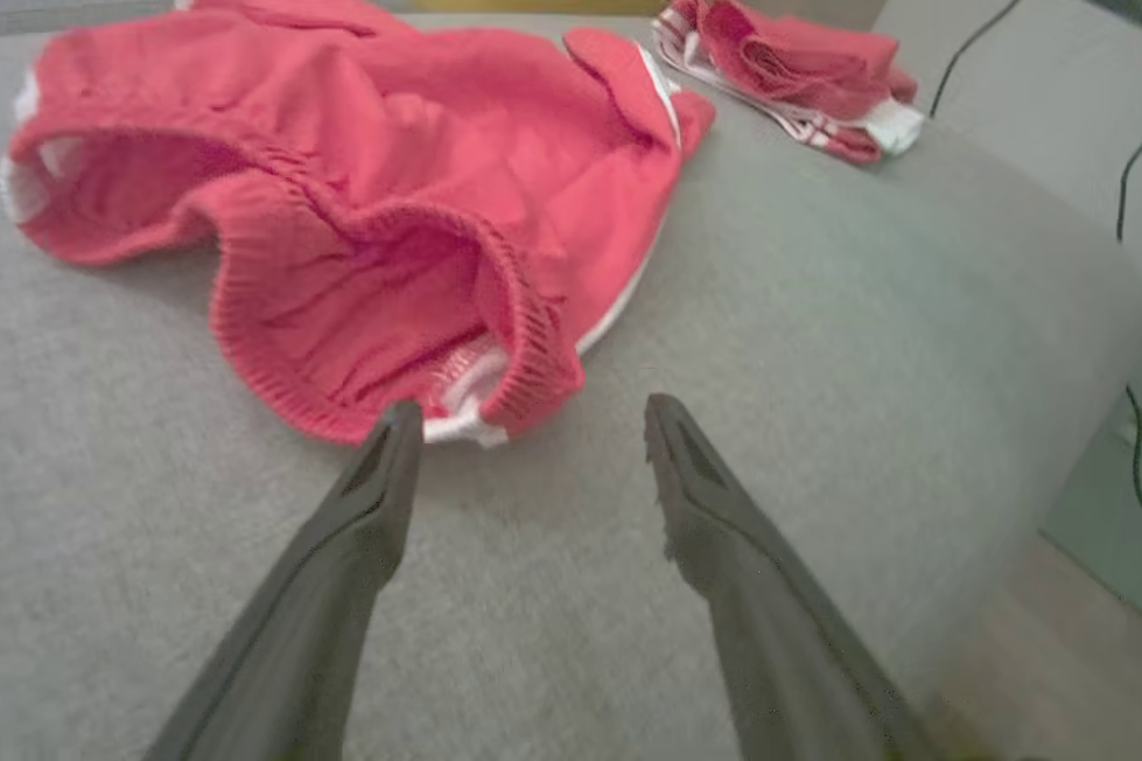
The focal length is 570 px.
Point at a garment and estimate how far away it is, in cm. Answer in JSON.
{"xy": [365, 189], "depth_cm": 16.0}
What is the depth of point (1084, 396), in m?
0.28
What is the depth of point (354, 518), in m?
0.08
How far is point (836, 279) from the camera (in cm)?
25.9
